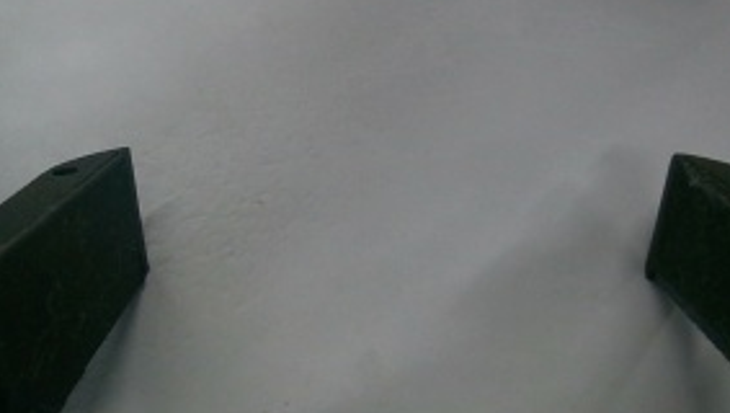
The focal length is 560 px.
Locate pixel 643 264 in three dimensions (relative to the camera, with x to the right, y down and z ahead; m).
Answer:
(0.050, 0.010, 0.102)

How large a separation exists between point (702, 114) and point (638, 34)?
2.3 centimetres

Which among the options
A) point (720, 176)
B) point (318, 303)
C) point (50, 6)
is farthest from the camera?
point (50, 6)

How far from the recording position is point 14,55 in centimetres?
11.5

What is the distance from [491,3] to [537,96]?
26 millimetres

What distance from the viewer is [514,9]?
0.124 metres

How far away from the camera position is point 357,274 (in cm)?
9.9

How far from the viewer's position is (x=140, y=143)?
108mm

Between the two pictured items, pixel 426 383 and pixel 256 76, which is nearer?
pixel 426 383

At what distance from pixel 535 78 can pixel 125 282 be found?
8.8 centimetres

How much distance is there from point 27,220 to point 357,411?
0.055m

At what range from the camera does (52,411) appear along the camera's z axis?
68 millimetres

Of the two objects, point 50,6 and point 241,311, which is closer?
point 241,311

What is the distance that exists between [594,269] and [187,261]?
73mm

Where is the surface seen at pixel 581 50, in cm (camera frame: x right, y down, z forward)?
(4.7, -3.4, 12.0)

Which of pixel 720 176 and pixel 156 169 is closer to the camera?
pixel 720 176

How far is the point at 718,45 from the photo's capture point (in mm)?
122

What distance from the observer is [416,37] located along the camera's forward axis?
120 mm

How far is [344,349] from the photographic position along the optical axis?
94 millimetres

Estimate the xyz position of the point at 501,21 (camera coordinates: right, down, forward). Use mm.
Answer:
(30, -41, 122)

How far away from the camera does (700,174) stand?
0.253 feet

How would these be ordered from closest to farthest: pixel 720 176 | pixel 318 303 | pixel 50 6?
pixel 720 176, pixel 318 303, pixel 50 6

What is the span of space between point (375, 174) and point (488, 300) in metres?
0.031
